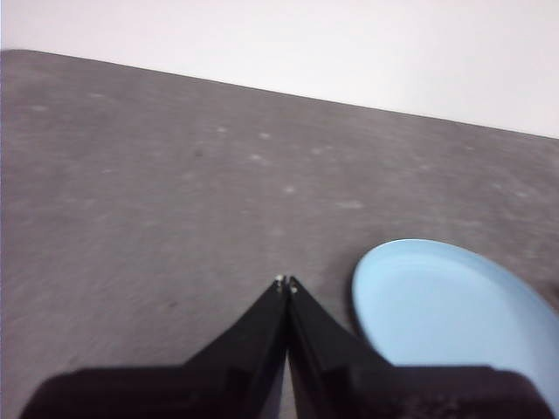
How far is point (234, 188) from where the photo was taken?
0.47 m

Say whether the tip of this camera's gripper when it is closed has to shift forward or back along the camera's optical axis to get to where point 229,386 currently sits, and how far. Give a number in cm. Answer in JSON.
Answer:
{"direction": "back", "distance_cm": 7.6}

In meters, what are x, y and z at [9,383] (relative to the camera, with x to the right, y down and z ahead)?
(-0.174, 0.109, 0.248)

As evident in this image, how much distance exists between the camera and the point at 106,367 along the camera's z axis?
270 mm

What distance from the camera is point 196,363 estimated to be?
0.256ft

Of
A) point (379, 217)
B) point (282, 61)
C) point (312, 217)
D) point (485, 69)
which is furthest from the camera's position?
point (485, 69)

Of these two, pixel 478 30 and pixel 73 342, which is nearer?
pixel 73 342

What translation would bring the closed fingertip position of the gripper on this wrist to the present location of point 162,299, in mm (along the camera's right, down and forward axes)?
(-101, 46, 190)

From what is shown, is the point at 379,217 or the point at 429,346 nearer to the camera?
the point at 429,346

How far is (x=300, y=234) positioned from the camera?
43.1 cm

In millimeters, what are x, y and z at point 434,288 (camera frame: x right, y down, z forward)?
(148, 78, 397)

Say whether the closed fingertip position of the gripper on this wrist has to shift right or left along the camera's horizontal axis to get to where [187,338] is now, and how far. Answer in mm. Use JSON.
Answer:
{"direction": "left", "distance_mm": 75}

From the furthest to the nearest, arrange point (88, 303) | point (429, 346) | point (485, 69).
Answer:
point (485, 69)
point (429, 346)
point (88, 303)

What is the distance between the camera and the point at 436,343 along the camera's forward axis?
1.127 ft

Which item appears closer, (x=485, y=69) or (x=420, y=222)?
(x=420, y=222)

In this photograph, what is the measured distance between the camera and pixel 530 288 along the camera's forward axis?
0.44 m

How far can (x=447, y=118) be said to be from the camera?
845 millimetres

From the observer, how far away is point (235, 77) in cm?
74.2

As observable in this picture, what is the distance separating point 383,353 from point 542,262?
0.970 feet

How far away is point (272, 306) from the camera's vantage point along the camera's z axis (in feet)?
0.35

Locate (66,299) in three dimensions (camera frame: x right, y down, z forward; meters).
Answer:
(-0.167, 0.069, 0.304)

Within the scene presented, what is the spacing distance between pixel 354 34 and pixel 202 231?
0.51 meters

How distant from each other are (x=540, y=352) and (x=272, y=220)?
0.916ft

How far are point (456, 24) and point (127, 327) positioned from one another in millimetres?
740

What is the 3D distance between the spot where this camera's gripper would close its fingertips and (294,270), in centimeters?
25.3

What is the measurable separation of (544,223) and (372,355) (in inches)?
23.81

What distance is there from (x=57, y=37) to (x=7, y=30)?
78 mm
